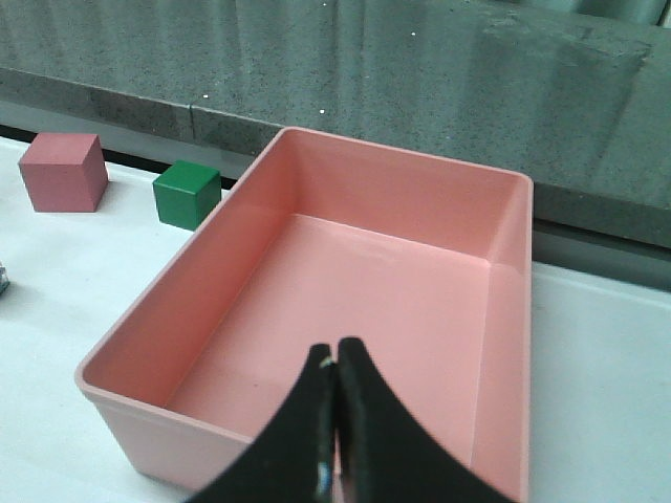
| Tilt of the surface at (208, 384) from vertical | 89 degrees |
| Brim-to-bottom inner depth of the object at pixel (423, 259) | 0.097 m |
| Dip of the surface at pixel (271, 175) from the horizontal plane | 85 degrees |
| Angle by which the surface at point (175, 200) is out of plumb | 1 degree |
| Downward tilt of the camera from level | 41 degrees |
